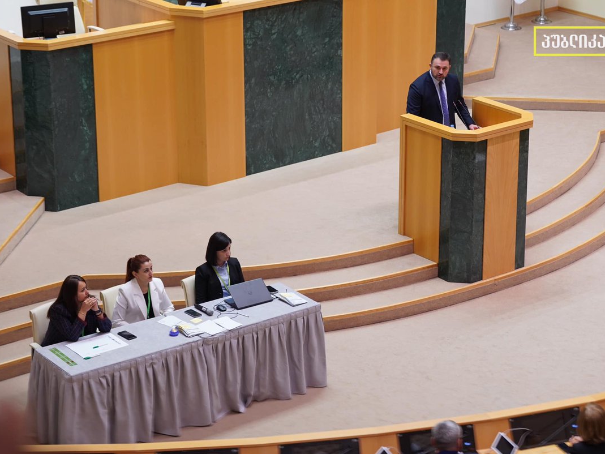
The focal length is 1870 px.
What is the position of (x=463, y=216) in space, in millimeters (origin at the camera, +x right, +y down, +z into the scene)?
(1180, -77, 13681)

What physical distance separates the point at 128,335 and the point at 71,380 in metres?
0.94

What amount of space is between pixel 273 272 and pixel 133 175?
9.89ft

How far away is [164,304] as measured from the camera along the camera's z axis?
37.2 feet

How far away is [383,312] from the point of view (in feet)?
44.2

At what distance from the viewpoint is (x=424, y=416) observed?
1115cm

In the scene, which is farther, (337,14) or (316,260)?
(337,14)

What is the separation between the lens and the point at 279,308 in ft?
37.0

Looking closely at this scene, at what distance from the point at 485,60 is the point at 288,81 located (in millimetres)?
5816

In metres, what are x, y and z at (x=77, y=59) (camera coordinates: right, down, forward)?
(-1.82, -1.36, 15.14)

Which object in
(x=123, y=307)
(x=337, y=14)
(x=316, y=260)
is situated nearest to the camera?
(x=123, y=307)

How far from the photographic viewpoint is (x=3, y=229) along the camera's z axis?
14.4 m

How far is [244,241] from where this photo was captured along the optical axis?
47.9ft

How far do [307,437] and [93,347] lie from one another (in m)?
2.41

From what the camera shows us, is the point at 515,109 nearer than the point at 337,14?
Yes

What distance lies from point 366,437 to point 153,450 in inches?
37.2

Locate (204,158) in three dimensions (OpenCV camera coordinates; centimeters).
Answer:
(-88, -61, 1666)

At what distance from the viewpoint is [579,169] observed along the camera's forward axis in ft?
56.9

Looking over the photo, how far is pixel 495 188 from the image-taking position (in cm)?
1367

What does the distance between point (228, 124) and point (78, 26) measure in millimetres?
1970

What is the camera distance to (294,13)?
16796 millimetres

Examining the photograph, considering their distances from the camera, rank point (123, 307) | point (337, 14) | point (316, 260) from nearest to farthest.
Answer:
point (123, 307) → point (316, 260) → point (337, 14)

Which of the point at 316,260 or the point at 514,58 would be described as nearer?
the point at 316,260
